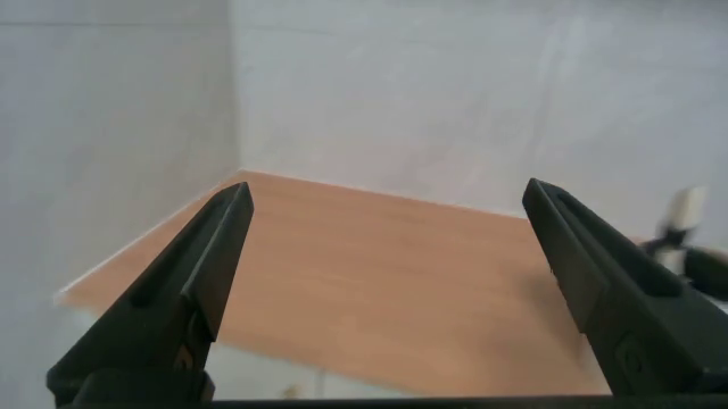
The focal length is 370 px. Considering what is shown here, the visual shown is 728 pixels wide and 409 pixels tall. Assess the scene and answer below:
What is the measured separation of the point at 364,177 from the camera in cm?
103.0

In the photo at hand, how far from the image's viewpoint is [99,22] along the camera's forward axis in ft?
1.960

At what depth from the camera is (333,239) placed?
0.790m

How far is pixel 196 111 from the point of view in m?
0.830

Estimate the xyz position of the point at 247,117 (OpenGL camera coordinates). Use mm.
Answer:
(-323, 257, -1030)

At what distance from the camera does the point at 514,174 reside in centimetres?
92.2

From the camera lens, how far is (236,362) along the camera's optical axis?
57.2cm

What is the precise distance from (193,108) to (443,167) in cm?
61.5

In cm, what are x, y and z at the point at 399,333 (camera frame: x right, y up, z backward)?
(5.9, -19.6, -57.9)

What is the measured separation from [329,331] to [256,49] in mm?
735

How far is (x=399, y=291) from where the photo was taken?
0.663 meters

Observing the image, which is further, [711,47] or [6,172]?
[711,47]

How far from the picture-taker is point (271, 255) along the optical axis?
0.726 m

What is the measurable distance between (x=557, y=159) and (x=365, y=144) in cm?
47.6

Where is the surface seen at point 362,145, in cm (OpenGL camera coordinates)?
(-0.1, 16.9, -98.7)

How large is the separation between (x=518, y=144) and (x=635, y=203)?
1.059 ft

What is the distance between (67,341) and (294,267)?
0.411m

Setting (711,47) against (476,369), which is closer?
(476,369)

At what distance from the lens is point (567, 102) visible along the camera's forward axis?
0.819m

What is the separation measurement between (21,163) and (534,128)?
96.4 centimetres
